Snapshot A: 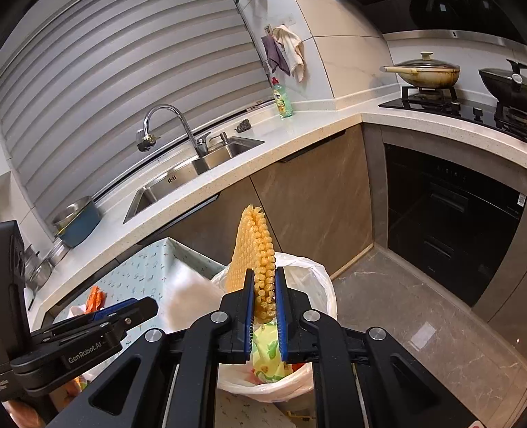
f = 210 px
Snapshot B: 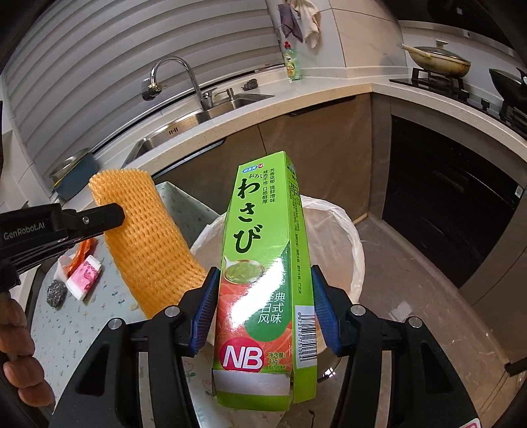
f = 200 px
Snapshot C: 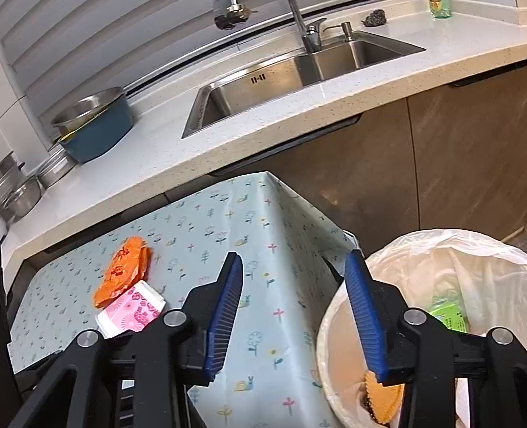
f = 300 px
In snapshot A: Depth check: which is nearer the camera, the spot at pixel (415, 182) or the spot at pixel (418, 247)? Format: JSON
{"value": "spot at pixel (415, 182)"}
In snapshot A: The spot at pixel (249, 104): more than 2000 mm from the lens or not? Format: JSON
{"value": false}
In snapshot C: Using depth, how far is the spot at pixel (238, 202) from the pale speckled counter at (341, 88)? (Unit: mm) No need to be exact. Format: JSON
{"value_mm": 277}
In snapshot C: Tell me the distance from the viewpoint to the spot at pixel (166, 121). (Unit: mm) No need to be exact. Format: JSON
{"value_mm": 778}
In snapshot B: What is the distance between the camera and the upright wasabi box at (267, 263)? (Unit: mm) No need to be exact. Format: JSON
{"value_mm": 106}
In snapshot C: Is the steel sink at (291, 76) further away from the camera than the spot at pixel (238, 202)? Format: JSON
{"value": true}
